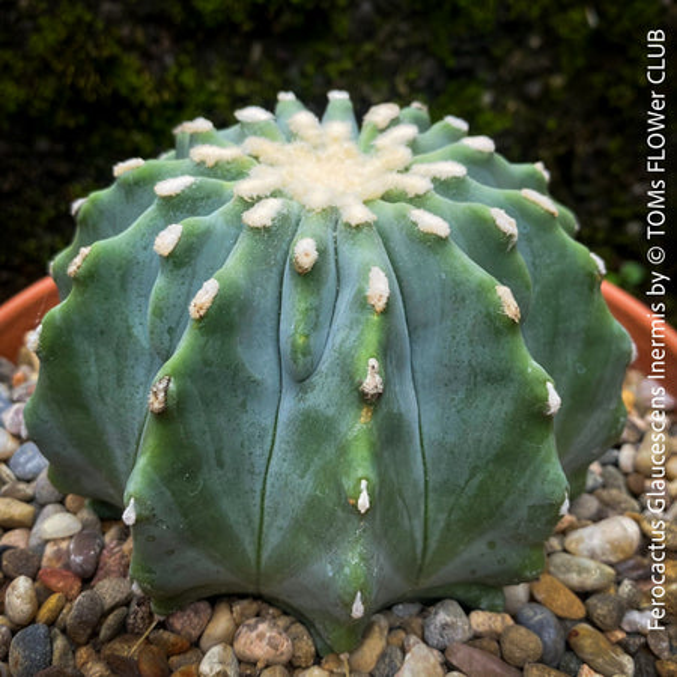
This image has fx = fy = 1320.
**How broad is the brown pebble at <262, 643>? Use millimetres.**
14 millimetres.

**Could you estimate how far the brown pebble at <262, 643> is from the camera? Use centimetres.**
31.7 centimetres.

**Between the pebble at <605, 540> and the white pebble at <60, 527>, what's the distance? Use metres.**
0.145 metres.

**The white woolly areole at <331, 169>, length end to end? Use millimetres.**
47 millimetres.

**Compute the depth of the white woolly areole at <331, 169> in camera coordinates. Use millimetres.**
322 millimetres.

